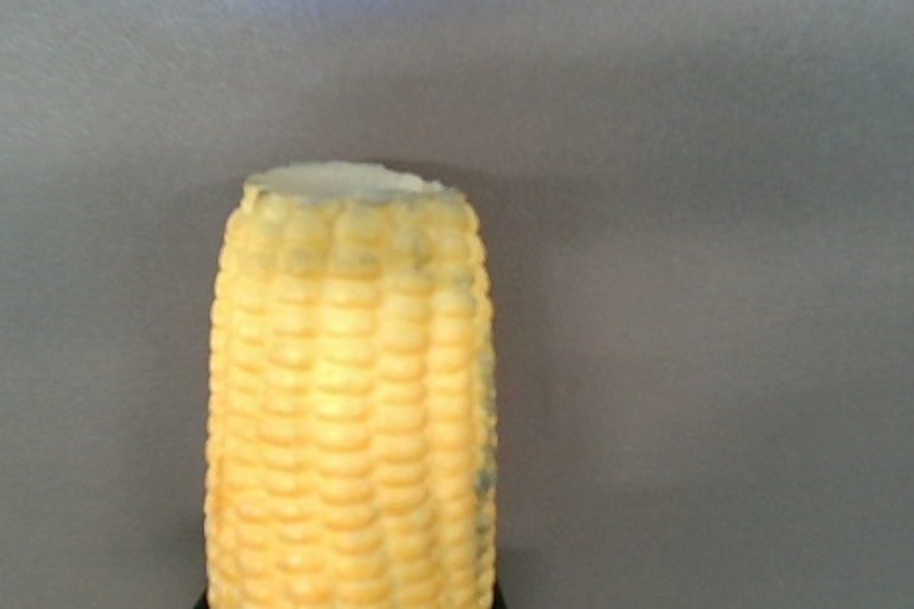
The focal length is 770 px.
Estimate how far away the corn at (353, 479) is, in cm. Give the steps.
Physical span ≈ 4.4 cm
Opposite edges: (207, 479), (492, 479)
Span in the image = 492 − 207 = 285 px
Distance = focal length × physical span / span in the image = 770 × 4.4 / 285 = 11.9 cm
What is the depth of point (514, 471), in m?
0.154
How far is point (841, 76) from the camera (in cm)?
12.9
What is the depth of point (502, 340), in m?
0.146
